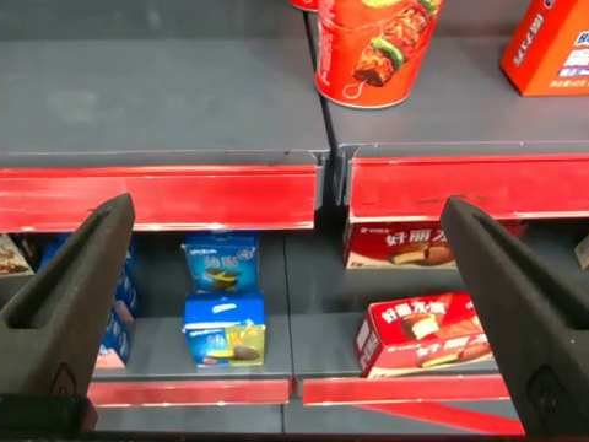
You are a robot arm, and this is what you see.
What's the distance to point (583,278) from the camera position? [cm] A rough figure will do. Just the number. 64
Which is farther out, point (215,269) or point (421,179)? point (215,269)
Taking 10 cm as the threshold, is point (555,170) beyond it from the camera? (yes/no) yes
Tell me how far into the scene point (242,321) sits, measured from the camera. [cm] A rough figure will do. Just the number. 45
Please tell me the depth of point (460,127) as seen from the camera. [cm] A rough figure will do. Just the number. 25
